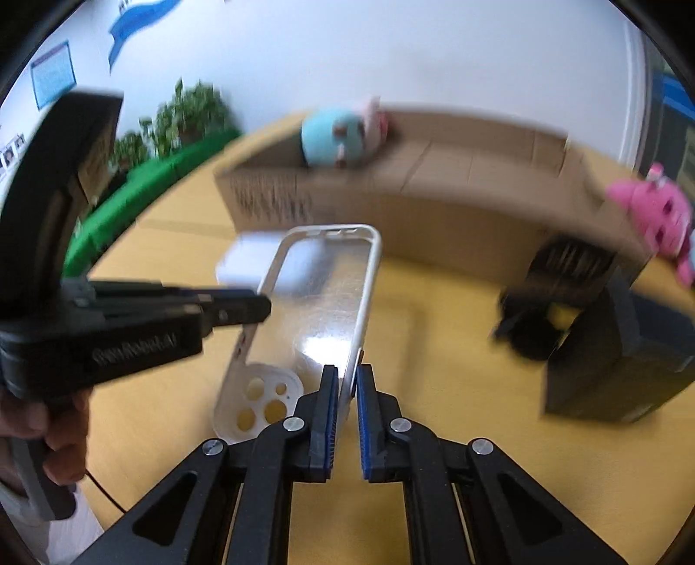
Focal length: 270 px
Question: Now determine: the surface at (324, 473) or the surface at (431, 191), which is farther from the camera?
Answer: surface at (431, 191)

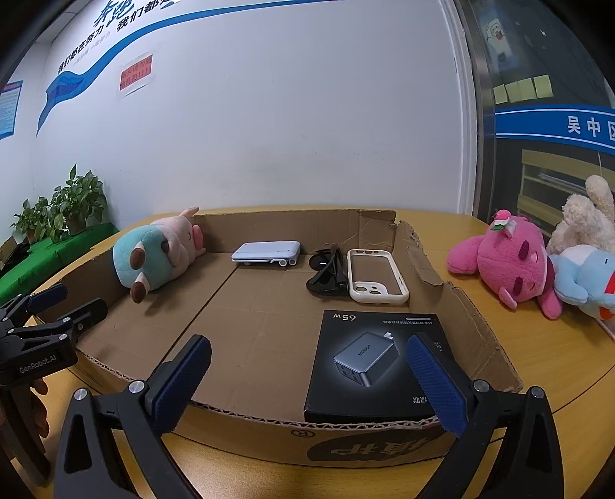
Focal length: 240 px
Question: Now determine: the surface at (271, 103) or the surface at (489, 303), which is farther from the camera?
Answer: surface at (271, 103)

